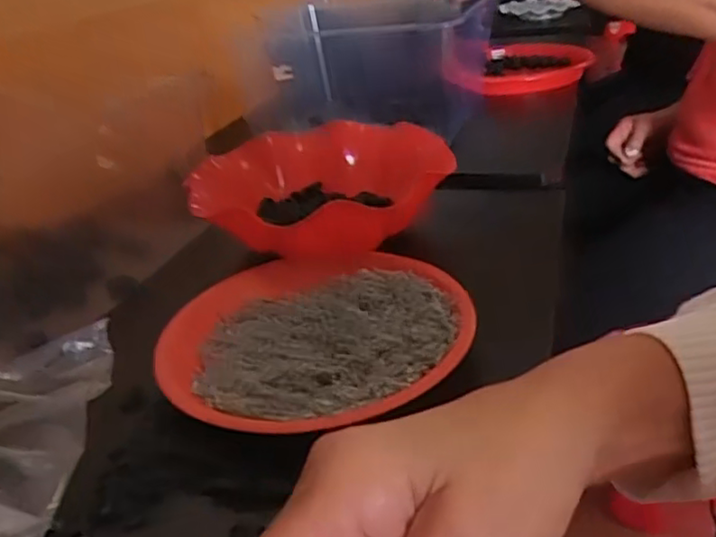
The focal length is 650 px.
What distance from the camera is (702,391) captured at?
0.809 feet

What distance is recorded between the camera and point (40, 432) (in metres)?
0.370

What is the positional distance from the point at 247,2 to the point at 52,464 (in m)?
0.928

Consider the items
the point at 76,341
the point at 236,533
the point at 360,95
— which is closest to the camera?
the point at 236,533

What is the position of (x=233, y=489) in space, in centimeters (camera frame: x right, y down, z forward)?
(-6.4, 11.3, 33.5)

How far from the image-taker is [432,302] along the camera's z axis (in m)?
0.420

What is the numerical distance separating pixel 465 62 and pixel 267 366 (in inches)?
33.93

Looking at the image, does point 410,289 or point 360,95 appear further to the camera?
point 360,95

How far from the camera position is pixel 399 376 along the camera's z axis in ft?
1.205

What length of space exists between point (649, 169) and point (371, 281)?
863 millimetres

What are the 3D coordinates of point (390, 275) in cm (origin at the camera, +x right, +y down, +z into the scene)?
(2.2, 0.5, 44.9)

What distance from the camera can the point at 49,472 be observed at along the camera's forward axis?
0.343 m

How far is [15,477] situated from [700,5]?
704mm

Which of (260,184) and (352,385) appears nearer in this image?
(352,385)

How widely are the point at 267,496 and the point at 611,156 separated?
984mm

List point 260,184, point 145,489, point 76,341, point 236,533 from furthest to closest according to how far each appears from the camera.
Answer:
point 260,184 → point 76,341 → point 145,489 → point 236,533

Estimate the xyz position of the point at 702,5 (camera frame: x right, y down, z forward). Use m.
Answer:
(0.341, -0.260, 0.646)

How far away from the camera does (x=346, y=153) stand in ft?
2.269

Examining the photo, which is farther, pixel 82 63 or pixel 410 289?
pixel 82 63

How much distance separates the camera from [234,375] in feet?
1.277

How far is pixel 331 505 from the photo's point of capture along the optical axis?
0.597ft

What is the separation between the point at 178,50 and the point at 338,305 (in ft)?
2.968

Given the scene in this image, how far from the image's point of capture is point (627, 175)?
115.5 centimetres
